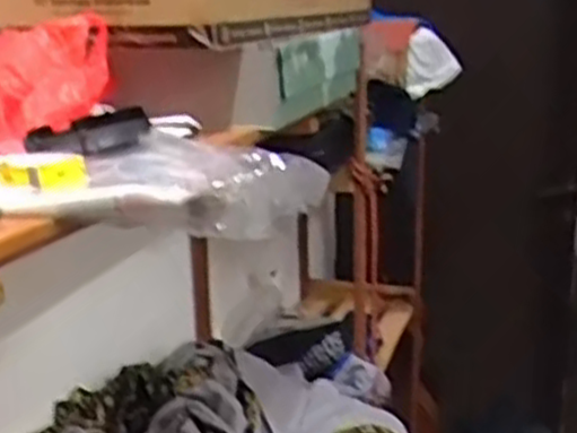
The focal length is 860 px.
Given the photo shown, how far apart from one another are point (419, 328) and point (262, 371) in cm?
95.6

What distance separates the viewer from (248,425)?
3.952ft

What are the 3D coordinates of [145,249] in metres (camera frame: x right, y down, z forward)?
(-0.233, 0.053, 1.399)

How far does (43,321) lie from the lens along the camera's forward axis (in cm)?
117.1

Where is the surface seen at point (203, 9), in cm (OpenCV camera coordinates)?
(-8.8, -21.4, 89.5)

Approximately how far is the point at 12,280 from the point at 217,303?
0.635 metres

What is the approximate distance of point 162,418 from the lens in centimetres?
113.7

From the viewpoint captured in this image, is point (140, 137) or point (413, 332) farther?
point (413, 332)

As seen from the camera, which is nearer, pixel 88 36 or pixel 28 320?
pixel 88 36

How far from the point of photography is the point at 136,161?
68.4 centimetres

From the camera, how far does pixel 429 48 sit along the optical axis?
196.0 cm

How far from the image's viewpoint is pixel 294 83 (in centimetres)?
98.8

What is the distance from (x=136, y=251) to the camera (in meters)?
1.367

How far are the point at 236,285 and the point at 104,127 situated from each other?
1016 millimetres

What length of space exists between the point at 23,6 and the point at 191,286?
73.8cm

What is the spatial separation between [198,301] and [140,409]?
0.452 m

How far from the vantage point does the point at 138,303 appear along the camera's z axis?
137.7 cm

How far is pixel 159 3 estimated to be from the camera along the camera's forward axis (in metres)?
0.909

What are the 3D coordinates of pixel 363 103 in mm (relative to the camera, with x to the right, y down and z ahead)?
(124, -189, 1444)

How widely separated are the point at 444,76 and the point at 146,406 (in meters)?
1.093

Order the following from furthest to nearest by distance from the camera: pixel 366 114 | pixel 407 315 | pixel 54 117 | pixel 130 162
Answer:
pixel 407 315 > pixel 366 114 > pixel 54 117 > pixel 130 162

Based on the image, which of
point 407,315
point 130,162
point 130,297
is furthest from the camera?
point 407,315

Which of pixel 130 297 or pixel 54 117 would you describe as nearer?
pixel 54 117
